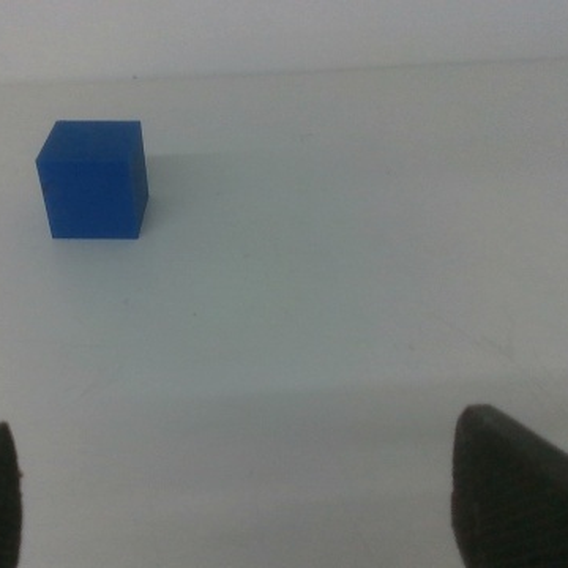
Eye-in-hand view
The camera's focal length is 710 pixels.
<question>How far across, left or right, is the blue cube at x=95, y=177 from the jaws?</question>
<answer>6.7 cm left.</answer>
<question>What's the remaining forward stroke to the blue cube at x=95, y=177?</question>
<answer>26.5 cm.</answer>
